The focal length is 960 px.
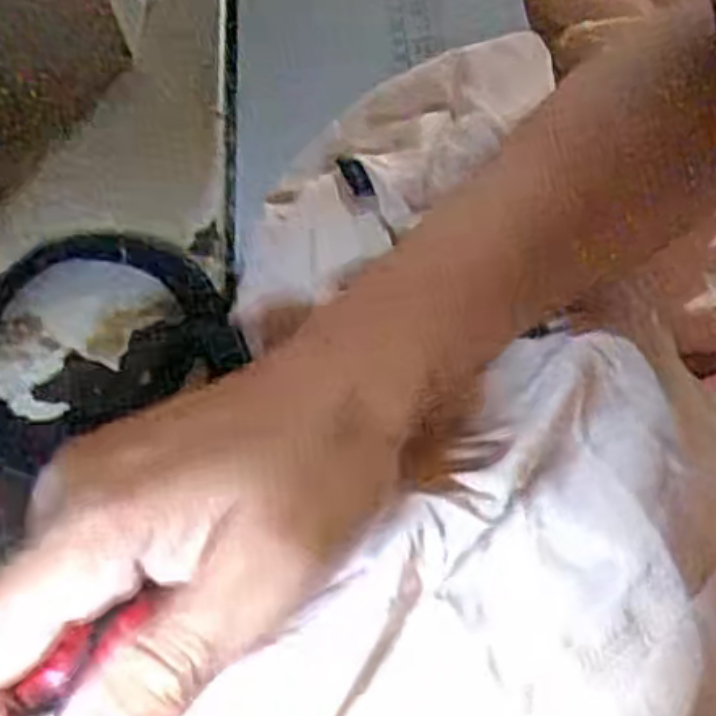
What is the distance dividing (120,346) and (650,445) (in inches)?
6.91

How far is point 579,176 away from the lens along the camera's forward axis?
339 mm

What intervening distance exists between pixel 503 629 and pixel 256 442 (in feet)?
0.309

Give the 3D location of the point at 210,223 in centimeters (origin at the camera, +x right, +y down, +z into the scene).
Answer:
(-5.3, -5.0, 35.9)

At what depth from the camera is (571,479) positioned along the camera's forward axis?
0.281 meters

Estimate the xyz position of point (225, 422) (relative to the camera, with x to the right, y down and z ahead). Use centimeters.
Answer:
(-3.0, 1.4, 23.3)

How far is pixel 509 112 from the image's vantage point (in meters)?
0.363

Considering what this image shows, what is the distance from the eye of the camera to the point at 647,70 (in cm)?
32.2

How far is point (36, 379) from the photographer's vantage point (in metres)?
0.329

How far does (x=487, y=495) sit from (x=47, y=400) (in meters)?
0.150

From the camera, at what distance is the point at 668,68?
0.320m

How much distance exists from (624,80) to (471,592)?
183 millimetres

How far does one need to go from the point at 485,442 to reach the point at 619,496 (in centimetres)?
4.2

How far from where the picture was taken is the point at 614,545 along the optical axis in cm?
27.5

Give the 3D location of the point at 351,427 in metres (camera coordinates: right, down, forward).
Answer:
(-0.001, 0.016, 0.235)

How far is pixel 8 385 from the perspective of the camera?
0.328 m

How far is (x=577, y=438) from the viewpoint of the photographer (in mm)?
282
